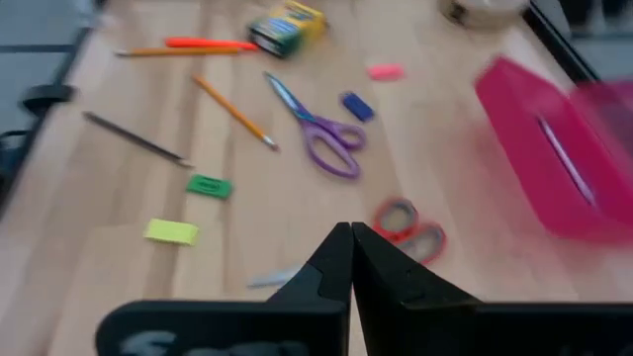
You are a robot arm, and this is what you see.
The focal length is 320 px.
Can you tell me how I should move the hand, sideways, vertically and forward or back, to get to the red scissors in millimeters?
Right by 90 millimetres, down by 110 millimetres and forward by 183 millimetres.
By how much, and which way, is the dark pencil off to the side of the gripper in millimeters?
Left by 297 millimetres.
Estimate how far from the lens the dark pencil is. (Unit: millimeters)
398 millimetres.
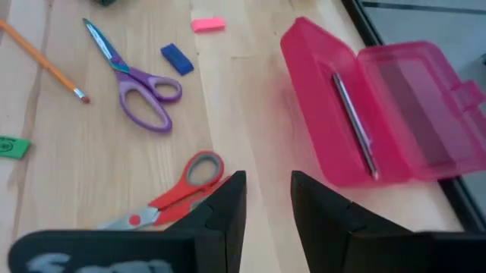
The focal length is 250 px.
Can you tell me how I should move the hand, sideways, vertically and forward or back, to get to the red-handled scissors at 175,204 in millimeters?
Left by 81 millimetres, down by 95 millimetres and forward by 115 millimetres.
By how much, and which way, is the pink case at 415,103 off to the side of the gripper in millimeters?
Right by 251 millimetres.
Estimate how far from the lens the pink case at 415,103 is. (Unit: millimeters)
372 millimetres.
